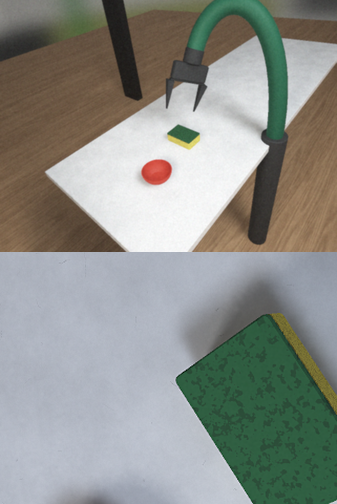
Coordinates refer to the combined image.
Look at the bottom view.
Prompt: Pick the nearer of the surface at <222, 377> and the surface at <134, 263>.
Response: The surface at <222, 377>.

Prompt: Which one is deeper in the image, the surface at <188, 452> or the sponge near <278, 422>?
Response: The surface at <188, 452> is the more distant one.

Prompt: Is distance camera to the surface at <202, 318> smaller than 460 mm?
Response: yes

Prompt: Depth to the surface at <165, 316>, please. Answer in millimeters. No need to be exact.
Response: Close to 304 mm.

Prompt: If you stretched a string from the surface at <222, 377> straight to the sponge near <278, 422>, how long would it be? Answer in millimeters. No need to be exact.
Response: Close to 40 mm.

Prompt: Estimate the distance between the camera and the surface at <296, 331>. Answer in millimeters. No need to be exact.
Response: I'd say 266 mm.

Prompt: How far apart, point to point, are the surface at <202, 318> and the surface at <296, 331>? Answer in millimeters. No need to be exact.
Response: Looks like 62 mm.

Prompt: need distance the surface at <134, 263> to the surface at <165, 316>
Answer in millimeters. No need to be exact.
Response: Around 42 mm, point to point.

